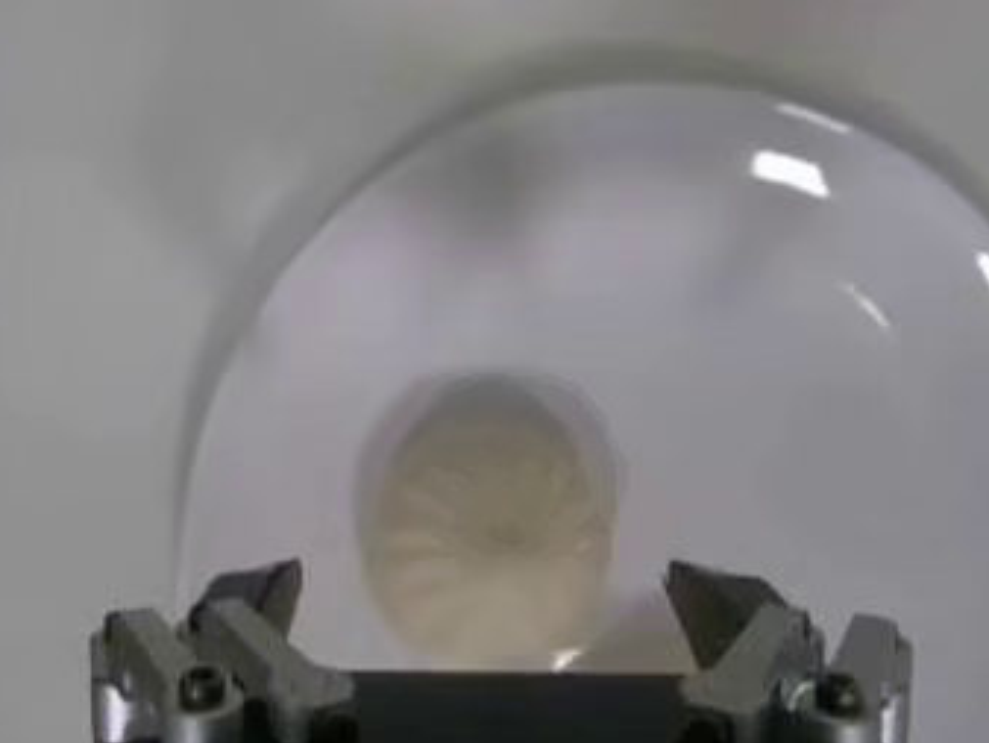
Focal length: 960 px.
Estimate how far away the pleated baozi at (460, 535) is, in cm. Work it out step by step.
Physical span ≈ 8.4 cm
Endpoints: (362, 540), (611, 529)
Span in the image = √((611 − 362)² + (540 − 529)²) = 249 px
Distance = focal length × physical span ÷ span in the image = 960 × 8.4 ÷ 249 = 32.4 cm
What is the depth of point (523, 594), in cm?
32.4
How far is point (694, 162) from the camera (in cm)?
31.4
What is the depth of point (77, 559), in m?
0.320
